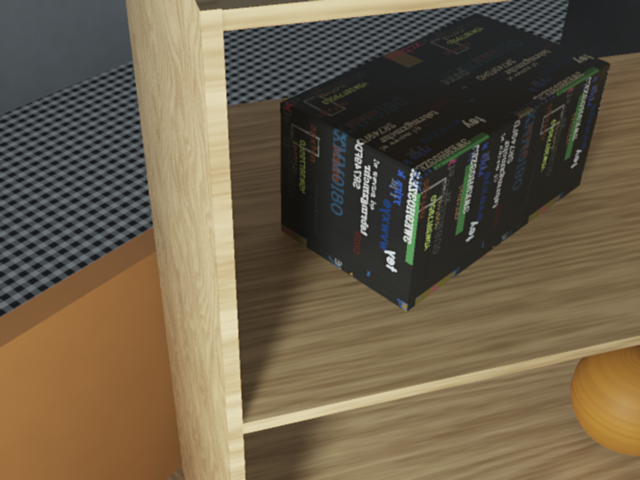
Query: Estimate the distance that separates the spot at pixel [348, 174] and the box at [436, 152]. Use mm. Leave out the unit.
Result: 36
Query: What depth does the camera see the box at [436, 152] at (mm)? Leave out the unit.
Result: 314
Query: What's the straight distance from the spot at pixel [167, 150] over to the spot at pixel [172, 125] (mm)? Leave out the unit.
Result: 35
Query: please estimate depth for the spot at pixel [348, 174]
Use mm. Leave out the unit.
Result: 330
